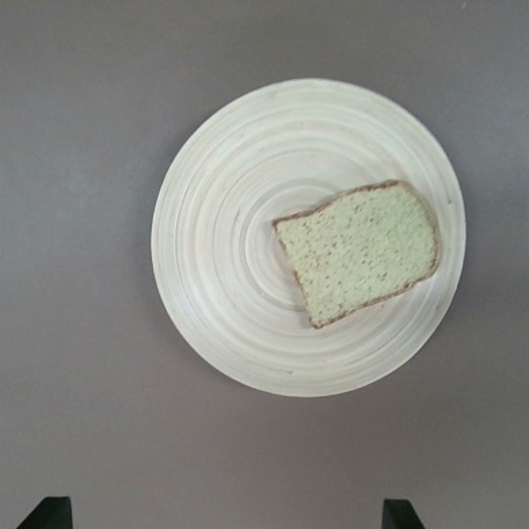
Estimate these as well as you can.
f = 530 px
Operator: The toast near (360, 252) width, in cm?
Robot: Somewhere near 14.2 cm.
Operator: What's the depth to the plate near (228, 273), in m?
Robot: I'd estimate 0.536 m.
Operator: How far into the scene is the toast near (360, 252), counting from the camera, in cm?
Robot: About 51.2 cm.
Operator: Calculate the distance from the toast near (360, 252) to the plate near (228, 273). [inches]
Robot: Best guess: 5.2 in.
